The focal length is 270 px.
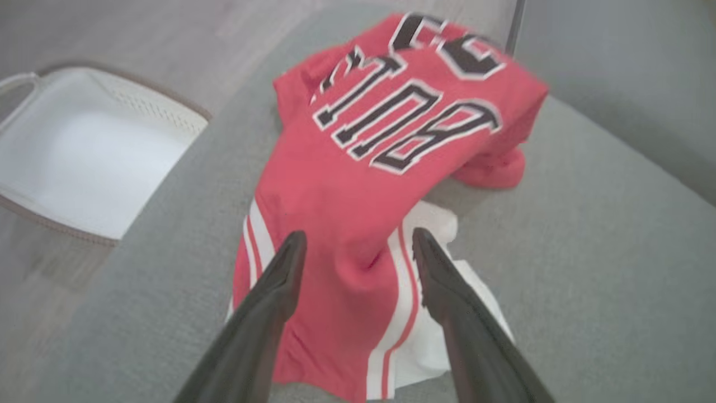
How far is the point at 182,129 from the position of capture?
1.491 feet

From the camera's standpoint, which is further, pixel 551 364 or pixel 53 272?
pixel 53 272

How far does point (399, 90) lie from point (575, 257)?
0.663 feet

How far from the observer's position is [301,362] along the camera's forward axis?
154mm

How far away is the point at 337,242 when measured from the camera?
0.387 ft

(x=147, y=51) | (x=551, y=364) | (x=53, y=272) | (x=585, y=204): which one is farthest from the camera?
(x=147, y=51)

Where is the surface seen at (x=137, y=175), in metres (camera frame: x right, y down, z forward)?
(-0.356, -0.062, 0.431)

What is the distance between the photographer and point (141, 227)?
183 mm

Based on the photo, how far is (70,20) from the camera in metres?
0.561

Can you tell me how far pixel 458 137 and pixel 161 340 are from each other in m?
0.201

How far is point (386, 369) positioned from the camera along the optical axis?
159mm

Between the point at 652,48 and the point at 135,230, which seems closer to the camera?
the point at 135,230

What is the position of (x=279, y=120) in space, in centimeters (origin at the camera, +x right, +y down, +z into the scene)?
(-6.0, -7.2, 21.1)

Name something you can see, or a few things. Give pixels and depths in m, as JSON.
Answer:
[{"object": "white basket", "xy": [151, 103], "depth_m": 0.434}, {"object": "garment", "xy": [346, 185], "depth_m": 0.132}]

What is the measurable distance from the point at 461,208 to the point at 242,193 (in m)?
0.163

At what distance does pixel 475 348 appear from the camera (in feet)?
0.198

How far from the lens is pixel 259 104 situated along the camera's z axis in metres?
0.219

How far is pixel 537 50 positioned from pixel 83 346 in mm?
877
